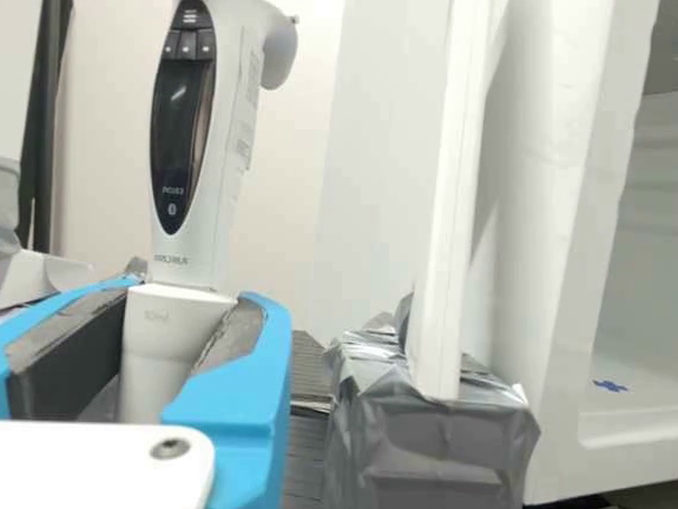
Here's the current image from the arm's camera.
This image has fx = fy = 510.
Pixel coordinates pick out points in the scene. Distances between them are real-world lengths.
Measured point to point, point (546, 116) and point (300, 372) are 37.0 centimeters apart.
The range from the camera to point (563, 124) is 28.3 centimeters.
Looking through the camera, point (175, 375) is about 12.1 centimeters away.
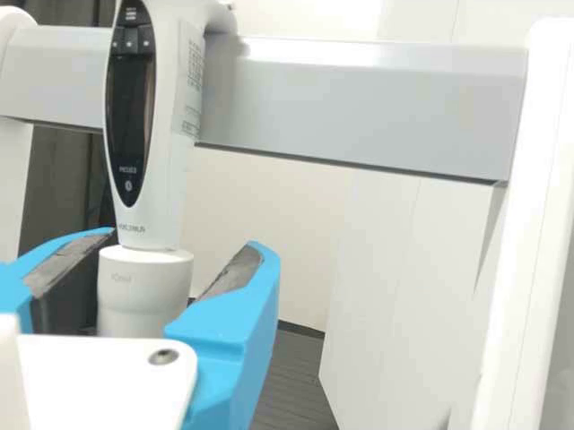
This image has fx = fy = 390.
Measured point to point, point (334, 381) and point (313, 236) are 58.9 centimeters apart.
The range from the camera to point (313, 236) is 100.6 centimeters.
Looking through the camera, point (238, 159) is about 104.1 centimeters away.
